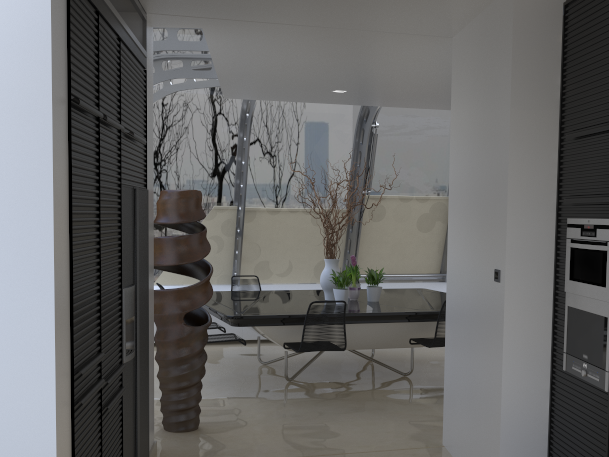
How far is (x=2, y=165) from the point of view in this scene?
3.18m

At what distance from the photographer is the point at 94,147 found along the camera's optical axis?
13.1 ft

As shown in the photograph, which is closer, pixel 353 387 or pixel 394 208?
pixel 353 387

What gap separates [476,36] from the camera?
563 cm

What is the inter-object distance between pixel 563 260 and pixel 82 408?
263 centimetres

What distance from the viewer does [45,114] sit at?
3190 mm

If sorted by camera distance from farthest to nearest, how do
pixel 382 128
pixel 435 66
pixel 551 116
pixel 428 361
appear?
pixel 382 128, pixel 428 361, pixel 435 66, pixel 551 116

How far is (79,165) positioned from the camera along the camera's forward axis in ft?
11.9

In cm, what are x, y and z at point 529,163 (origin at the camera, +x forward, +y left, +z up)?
(484, -122, 35)

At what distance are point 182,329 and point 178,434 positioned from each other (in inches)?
31.4

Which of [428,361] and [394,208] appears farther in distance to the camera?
[394,208]

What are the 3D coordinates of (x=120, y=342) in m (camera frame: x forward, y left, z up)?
(4.63, 0.96, -0.60)

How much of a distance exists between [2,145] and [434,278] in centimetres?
972

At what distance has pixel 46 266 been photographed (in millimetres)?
3197

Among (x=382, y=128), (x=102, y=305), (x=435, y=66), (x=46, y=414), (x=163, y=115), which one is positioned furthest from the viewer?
(x=382, y=128)

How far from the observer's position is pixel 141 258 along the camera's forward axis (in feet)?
17.6

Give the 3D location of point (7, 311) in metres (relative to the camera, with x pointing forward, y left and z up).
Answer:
(3.19, 1.07, -0.30)

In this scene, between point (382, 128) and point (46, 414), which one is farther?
point (382, 128)

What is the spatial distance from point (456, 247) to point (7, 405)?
3.59 meters

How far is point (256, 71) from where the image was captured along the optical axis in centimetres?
790

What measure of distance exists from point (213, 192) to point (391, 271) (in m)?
2.77

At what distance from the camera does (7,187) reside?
3.19 m

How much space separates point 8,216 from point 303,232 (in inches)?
339
